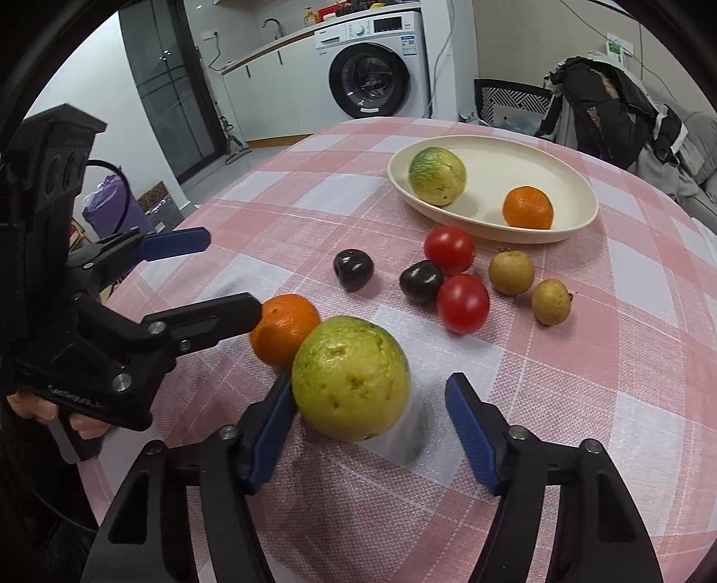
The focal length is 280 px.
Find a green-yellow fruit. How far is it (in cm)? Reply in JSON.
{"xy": [349, 371], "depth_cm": 8.6}
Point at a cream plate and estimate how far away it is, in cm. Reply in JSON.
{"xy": [498, 164], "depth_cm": 24.1}
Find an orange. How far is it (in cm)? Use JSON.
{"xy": [290, 316], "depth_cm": 12.6}
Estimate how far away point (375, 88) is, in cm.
115.6
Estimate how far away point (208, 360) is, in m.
0.154
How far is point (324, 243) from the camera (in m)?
0.204
